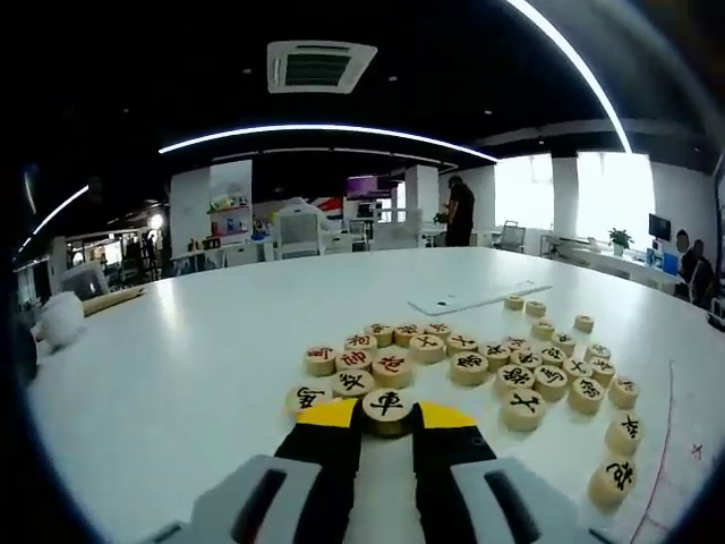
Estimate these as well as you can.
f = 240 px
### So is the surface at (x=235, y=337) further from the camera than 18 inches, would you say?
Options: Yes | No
No

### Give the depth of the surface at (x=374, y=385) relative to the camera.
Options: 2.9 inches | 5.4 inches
5.4 inches

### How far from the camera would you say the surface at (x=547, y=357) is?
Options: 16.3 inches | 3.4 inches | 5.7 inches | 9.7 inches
5.7 inches

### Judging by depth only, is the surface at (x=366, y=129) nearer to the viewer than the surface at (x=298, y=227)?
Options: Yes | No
No

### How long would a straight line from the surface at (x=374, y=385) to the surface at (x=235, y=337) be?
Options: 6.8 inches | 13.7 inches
6.8 inches

